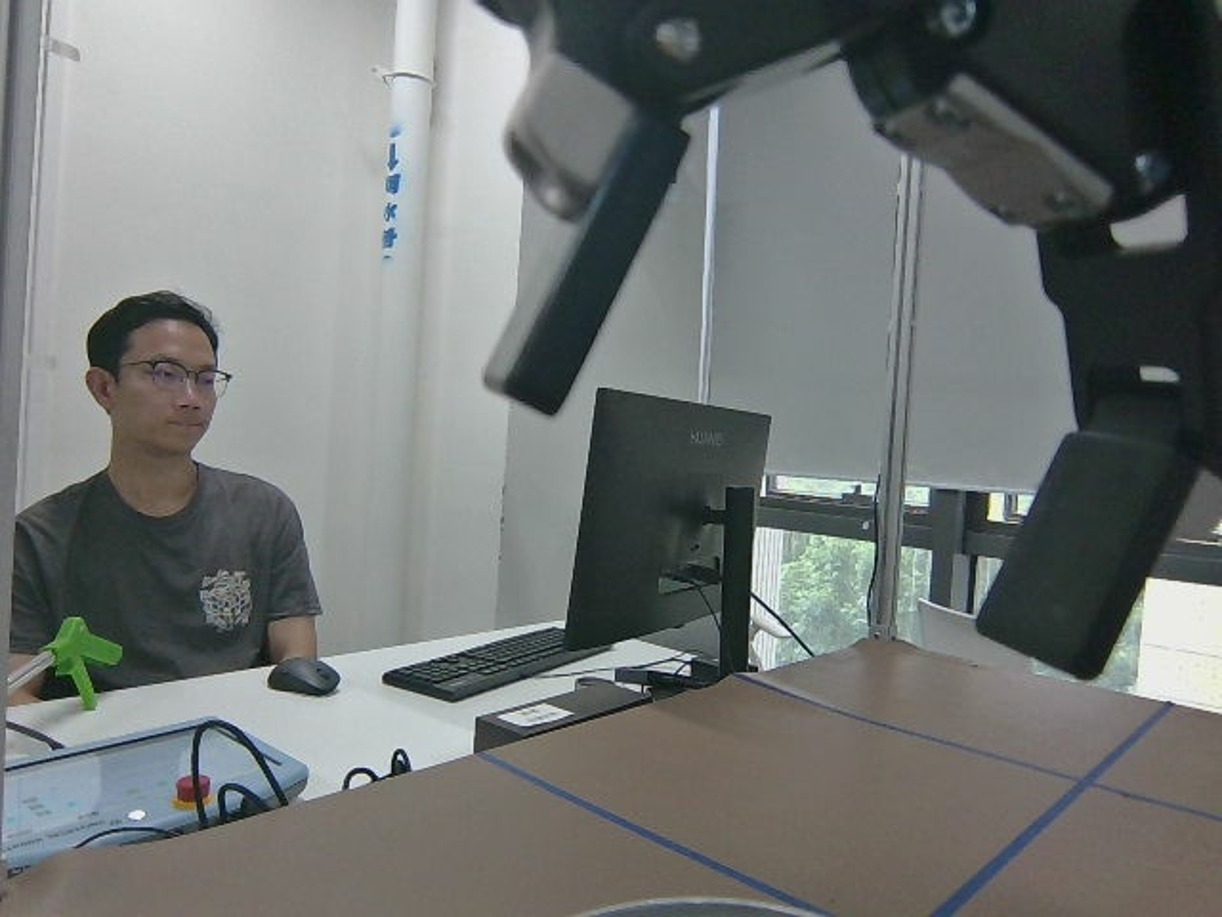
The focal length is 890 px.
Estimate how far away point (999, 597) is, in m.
0.16
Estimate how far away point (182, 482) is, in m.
1.43
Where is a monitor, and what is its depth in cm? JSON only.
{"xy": [673, 467], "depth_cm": 119.3}
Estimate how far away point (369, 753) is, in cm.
103.8
